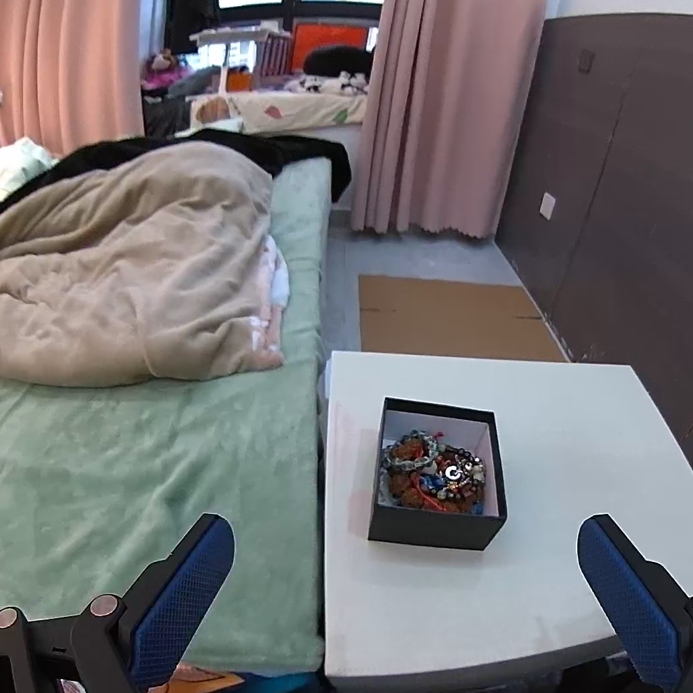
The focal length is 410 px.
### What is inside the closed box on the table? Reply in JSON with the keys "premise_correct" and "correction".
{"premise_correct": false, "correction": "The box on the table is open, not closed, and it holds a pile of beaded jewellery."}

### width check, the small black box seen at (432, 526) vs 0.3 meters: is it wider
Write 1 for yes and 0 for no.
0

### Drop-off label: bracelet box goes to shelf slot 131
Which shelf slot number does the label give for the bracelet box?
Slot 131

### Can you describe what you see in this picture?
A bedroom is seen from between two gripper fingers, with an open black box of beaded items on a white table beside a bed with a green sheet and a rumpled beige blanket, and pink curtains behind.

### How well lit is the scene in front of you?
Fairly well lit, with soft indoor light.

